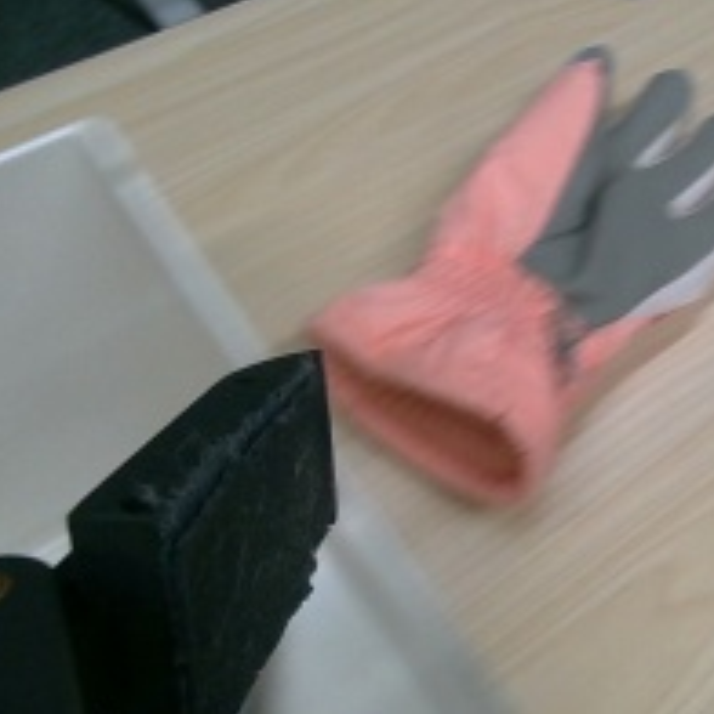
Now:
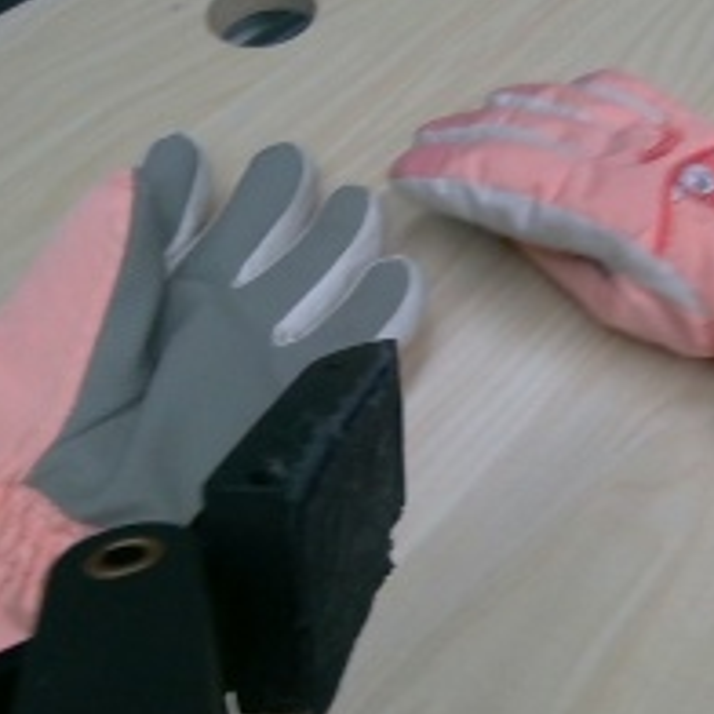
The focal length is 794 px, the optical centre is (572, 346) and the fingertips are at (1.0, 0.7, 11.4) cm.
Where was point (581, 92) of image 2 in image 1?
out of view
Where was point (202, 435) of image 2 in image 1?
[634, 263]
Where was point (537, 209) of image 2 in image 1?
out of view
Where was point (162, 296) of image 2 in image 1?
[604, 160]
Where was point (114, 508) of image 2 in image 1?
[582, 293]
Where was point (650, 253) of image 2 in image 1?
out of view
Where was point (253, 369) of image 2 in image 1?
[657, 229]
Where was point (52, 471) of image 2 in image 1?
[535, 258]
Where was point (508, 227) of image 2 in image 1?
out of view
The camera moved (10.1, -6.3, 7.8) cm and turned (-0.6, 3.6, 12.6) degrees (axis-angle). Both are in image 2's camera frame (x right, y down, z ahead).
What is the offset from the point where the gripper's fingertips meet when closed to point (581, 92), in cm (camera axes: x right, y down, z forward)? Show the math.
Match in image 1: out of view, so can't triangulate
Depth ≈ 30.7 cm
Right of the camera = (x - centre x) × depth / focal length = (581 - 572) × 30.7 / 794 = 0.3 cm
Down from the camera = (y - centre y) × depth / focal length = (92 - 346) × 30.7 / 794 = -9.8 cm
From the fingertips = (right, down, depth) - fingertips = (0.3, -9.8, 30.7) - (1.0, 0.7, 11.4) = (-0.7, -10.5, 19.3) cm
If I closed now, would that point be between the fingertips? no
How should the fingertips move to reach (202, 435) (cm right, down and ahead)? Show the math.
Match in image 1: (634, 263)
Lens distortion: small
Corrected for the turn = (634, 263) rotated by (0.6, -3.6, -12.6) degrees = (564, 249)
Parallax in x = 564 - 202 = 362 px
Pixels from centre = 564 - 572 = -8 px
Depth = (focal length × move right - pixels from centre × move ahead) / parallax = (794 × 10.1 - (-8) × 7.8) / 362 = (8019.4 - (-62.4)) / 362 = 8081.8 / 362 = 22.3 cm
Right of the camera = (x - centre x) × depth / focal length = (202 - 572) × 22.3 / 794 = -10.4 cm
Down from the camera = (y - centre y) × depth / focal length = (435 - 346) × 22.3 / 794 = 2.5 cm
From the fingertips = (right, down, depth) - fingertips = (-10.4, 2.5, 22.3) - (1.0, 0.7, 11.4) = (-11.4, 1.8, 10.9) cm
If I closed now, would that point be between the fingertips? no
